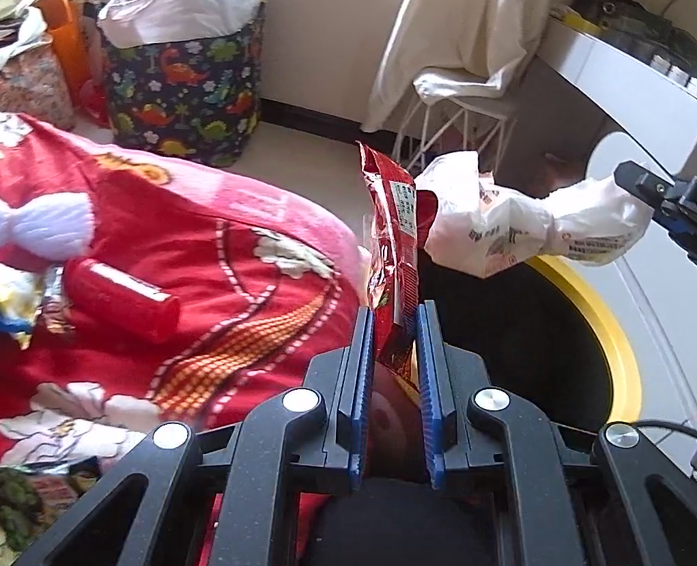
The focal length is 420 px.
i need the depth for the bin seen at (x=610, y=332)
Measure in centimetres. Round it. Roughly 36 centimetres from the viewpoint.
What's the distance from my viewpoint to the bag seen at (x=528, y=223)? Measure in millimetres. It's about 220 millimetres away.
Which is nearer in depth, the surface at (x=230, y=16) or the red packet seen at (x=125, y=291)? The red packet seen at (x=125, y=291) is closer to the camera.
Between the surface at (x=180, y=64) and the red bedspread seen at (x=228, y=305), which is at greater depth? The surface at (x=180, y=64) is more distant.
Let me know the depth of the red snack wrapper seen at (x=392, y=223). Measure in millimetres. Estimated at 129 millimetres.
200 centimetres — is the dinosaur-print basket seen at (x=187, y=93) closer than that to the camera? Yes.
